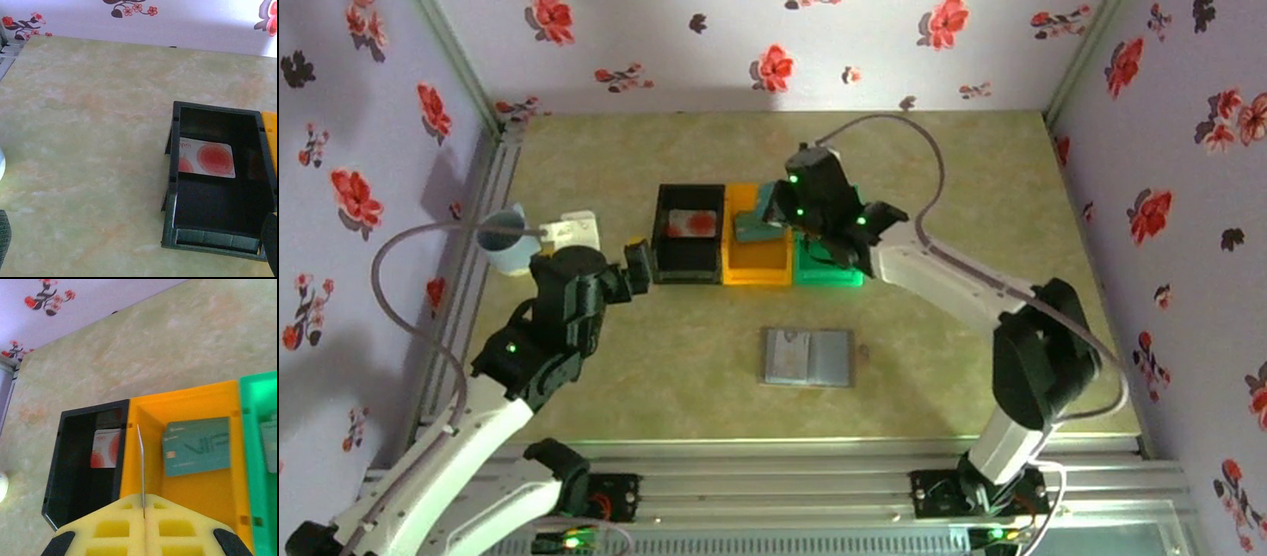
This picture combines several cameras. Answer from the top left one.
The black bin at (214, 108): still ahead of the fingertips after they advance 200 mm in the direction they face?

Yes.

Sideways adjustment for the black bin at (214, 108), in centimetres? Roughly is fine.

Just about 10 cm right.

